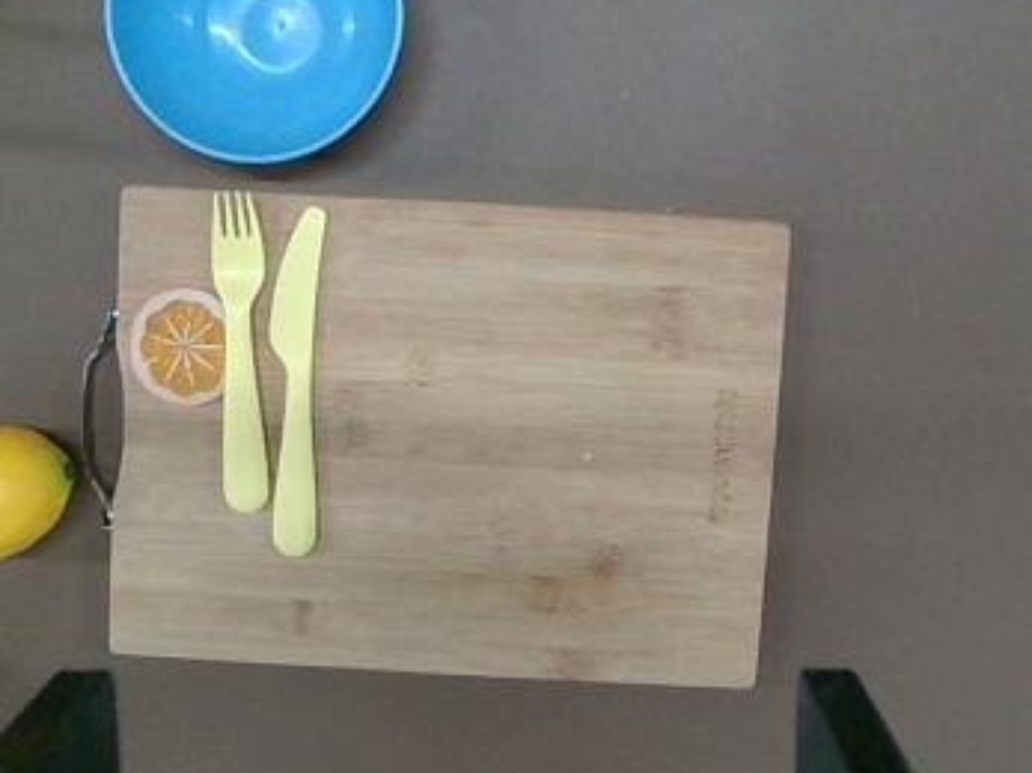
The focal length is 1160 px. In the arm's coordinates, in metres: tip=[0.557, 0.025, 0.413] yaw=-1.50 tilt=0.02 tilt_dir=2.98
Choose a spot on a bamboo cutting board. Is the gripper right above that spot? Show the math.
Bamboo cutting board: pixel (524, 459)
Spot straight below the gripper: (517, 297)
Offset right in the picture ≈ 0.002 m
Offset up in the picture ≈ -0.080 m
Picture right, in the arm's axes = (cos(yaw), sin(yaw)) = (cos(-1.50), sin(-1.50)) = (0.071, -0.997)
Picture up, in the arm's axes = (-sin(yaw), cos(yaw)) = (0.997, 0.071)
Move = offset right * picture right + offset up * picture up = 0.002 * (0.071, -0.997) + (-0.080) * (0.997, 0.071) = (-0.080, -0.008) m
Target = tip + move = (0.557, 0.025) + (-0.080, -0.008) = (0.477, 0.017) m
Length of the move = sqrt((-0.080)^2 + (-0.008)^2) = 0.080 m
Lined up (within 0.02 m)? 0.080 >= 0.02, so no
